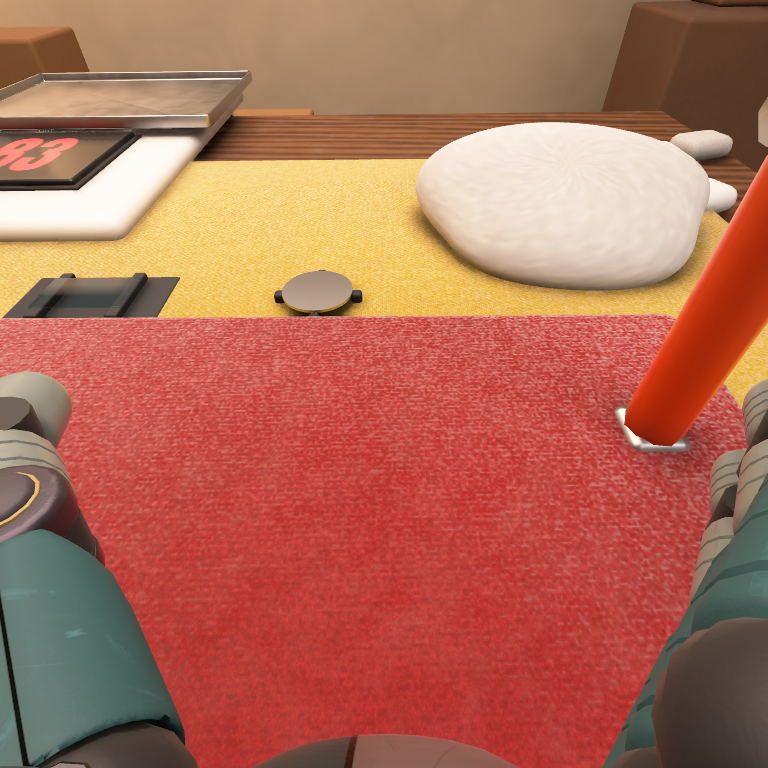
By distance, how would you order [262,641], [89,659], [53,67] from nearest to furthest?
[89,659]
[262,641]
[53,67]

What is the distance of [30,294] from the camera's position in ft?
2.19

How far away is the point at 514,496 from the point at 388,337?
9.27 inches

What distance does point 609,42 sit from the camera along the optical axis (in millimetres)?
2027

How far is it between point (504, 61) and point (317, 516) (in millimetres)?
2419

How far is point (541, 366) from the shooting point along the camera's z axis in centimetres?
49.0

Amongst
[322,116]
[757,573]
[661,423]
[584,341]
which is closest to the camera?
[757,573]

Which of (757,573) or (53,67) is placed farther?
(53,67)

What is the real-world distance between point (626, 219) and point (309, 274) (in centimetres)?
46.9

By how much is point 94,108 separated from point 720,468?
1.54m

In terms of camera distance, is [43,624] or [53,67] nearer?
[43,624]

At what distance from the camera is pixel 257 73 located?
2.12 m

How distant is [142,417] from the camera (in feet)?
1.46

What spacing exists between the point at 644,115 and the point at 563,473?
4.724 ft

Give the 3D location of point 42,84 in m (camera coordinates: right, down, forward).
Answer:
(-1.049, -0.920, 1.383)

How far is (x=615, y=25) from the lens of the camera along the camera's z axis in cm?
198.4

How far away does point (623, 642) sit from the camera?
30.0cm

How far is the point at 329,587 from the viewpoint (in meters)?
0.33

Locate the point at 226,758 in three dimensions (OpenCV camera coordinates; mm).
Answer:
(-91, 216, 260)

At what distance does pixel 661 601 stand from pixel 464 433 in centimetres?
19.3

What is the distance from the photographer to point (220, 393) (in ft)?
1.53

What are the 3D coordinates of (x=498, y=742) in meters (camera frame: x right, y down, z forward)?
(0.067, 0.210, 0.264)

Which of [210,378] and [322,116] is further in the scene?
[322,116]
